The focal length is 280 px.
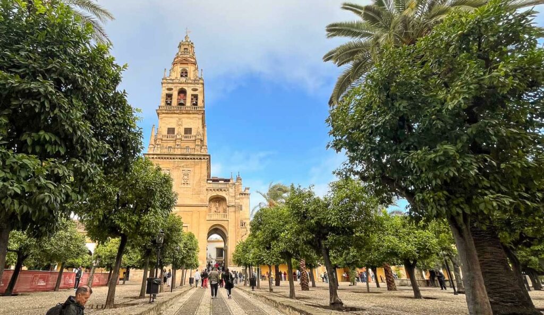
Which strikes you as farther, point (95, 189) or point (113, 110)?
point (95, 189)

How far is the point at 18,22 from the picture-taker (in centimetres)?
537

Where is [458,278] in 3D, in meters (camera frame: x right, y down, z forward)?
(12.83, 8.31, 19.52)

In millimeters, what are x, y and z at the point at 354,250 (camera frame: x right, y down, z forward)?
(6360, 7244, 21938)

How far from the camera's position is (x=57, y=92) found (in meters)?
5.13

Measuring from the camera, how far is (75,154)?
18.1 ft

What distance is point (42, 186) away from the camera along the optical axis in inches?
174

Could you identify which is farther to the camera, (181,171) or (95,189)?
(181,171)

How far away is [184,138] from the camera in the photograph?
4825cm

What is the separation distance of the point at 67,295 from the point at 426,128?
72.7ft

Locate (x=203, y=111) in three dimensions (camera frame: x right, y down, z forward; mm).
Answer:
(-12289, -8320, 50969)

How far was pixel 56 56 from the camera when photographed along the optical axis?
215 inches

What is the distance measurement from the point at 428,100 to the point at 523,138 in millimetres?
1895

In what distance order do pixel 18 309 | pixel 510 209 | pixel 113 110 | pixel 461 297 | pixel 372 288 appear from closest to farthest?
pixel 510 209, pixel 113 110, pixel 18 309, pixel 461 297, pixel 372 288

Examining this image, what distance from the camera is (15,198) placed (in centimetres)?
426

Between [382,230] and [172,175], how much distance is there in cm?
3785

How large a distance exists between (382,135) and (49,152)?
6.89 meters

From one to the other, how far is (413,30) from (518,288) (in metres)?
8.95

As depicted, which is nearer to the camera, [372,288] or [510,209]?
[510,209]

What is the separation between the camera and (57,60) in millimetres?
5262

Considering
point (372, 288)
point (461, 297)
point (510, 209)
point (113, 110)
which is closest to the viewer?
point (510, 209)

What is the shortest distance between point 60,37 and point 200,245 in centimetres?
4066

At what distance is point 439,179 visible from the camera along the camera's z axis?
544 cm
